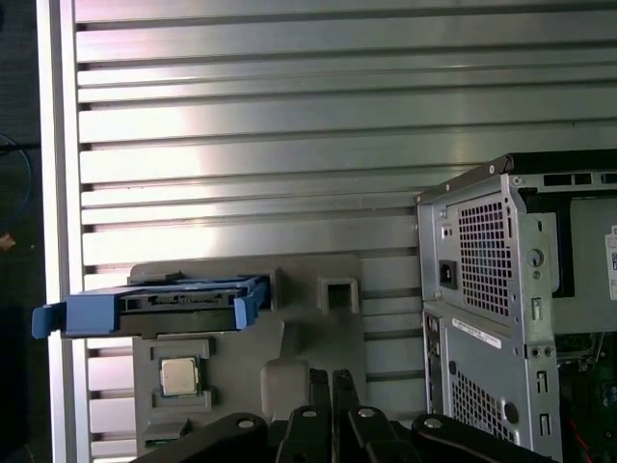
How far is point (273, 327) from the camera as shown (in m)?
0.356

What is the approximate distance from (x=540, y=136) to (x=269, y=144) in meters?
0.270

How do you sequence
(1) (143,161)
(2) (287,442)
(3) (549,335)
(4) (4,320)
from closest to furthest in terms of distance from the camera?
(2) (287,442) < (3) (549,335) < (1) (143,161) < (4) (4,320)

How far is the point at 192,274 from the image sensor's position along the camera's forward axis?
0.358 m

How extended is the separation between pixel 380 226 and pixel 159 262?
214mm

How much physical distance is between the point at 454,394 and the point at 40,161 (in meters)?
1.299

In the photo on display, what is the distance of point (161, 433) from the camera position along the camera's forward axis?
328 millimetres

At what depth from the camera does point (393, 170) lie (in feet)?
1.221

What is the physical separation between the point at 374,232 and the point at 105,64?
0.312 meters

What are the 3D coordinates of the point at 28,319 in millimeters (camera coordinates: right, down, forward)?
(-829, 249, 1115)

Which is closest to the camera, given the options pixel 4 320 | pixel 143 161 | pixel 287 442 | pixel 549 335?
pixel 287 442

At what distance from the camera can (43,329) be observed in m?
0.199

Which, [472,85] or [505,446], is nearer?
[505,446]

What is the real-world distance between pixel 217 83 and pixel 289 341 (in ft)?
0.831

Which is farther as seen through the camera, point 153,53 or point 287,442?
point 153,53

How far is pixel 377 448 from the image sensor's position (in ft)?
0.288

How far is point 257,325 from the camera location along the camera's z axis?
1.167 feet

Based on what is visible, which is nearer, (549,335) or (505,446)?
(505,446)

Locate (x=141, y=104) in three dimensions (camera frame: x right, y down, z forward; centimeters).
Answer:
(-16.3, -12.8, 36.8)

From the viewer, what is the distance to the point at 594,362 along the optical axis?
35.1 cm

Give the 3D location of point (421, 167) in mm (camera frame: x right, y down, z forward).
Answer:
(111, -67, 373)

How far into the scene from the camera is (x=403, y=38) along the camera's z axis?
1.233 feet
